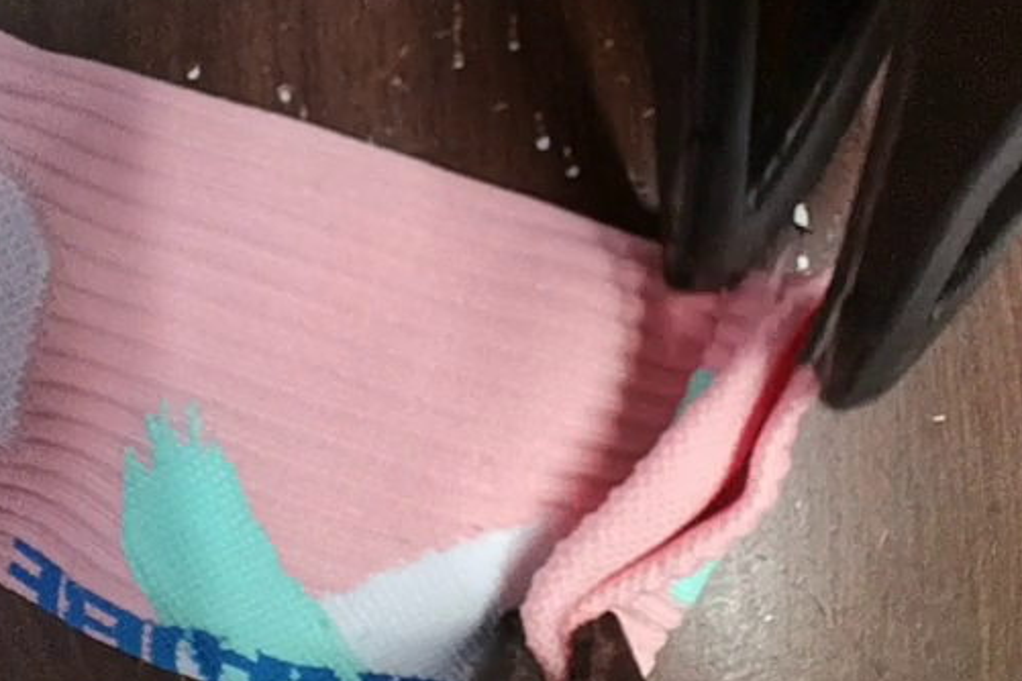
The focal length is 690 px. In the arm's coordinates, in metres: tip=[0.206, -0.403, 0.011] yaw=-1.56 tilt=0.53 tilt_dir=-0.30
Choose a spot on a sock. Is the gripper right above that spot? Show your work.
Sock: pixel (276, 398)
Where the gripper would land: (557, 643)
Gap right in the picture: about -0.040 m
Gap up in the picture: about 0.037 m
Picture right, in the arm's axes = (cos(yaw), sin(yaw)) = (cos(-1.56), sin(-1.56)) = (0.011, -1.000)
Picture up, in the arm's axes = (-sin(yaw), cos(yaw)) = (1.000, 0.011)
Move = gap right * picture right + gap up * picture up = -0.040 * (0.011, -1.000) + 0.037 * (1.000, 0.011) = (0.037, 0.040) m
New position = tip + move = (0.206, -0.403) + (0.037, 0.040) = (0.243, -0.363) m
Length of the move = sqrt(0.037^2 + 0.040^2) = 0.054 m
Lined up (within 0.02 m)? 0.054 >= 0.02, so no
